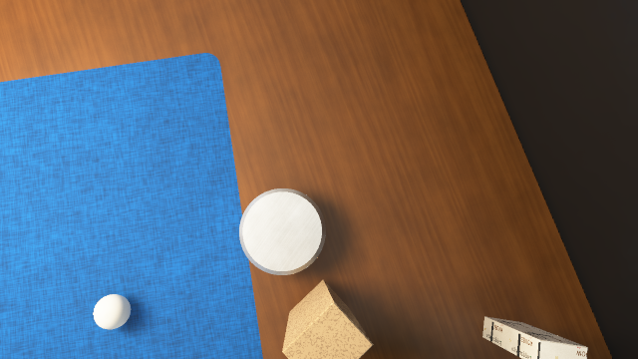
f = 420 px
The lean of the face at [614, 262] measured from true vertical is 0 degrees.
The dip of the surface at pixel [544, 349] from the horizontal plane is 1 degree.
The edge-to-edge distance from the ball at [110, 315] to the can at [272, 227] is 4.9 inches.
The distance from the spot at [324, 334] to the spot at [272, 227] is 5.9 inches.
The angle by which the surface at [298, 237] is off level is 0 degrees.
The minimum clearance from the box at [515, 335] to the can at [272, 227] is 7.3 inches.
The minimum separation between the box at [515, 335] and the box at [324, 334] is 5.6 inches.
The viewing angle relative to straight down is 8 degrees.
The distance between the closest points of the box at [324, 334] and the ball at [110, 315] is 6.1 inches.
